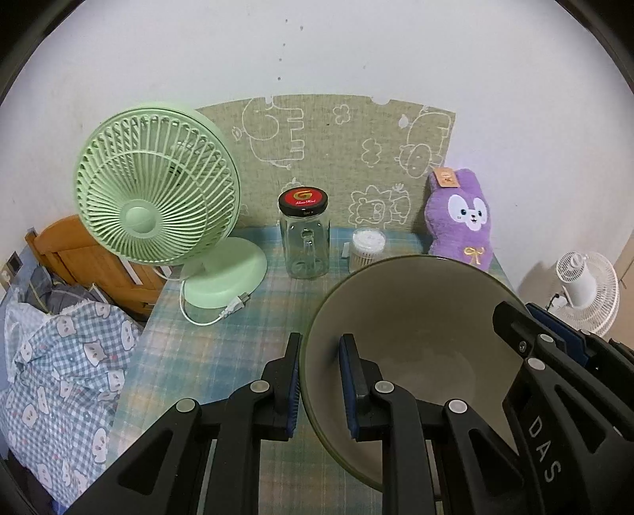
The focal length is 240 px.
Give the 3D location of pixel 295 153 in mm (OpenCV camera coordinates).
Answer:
(-42, -216, 387)

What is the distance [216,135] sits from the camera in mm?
185

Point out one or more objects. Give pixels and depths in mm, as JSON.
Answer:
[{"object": "green fan", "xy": [158, 197], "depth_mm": 185}, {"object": "jar", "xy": [304, 234], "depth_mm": 339}]

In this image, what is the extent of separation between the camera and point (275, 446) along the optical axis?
233mm

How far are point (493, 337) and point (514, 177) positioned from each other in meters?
0.480

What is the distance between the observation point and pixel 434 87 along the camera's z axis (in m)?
0.278

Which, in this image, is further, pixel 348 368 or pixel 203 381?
pixel 203 381

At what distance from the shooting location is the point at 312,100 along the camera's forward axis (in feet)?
1.038

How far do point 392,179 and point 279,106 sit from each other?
0.795ft

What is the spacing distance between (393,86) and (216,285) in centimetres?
44.0

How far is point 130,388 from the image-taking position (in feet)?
0.855

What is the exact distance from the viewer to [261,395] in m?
0.072

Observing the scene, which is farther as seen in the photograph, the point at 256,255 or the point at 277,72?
the point at 256,255

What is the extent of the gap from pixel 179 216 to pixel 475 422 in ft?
0.874

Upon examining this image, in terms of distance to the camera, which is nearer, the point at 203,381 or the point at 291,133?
the point at 203,381

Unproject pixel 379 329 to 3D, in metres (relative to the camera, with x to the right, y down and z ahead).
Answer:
(0.033, 0.030, 0.132)

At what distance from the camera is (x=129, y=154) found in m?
0.148

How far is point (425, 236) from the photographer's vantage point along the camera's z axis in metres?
0.487
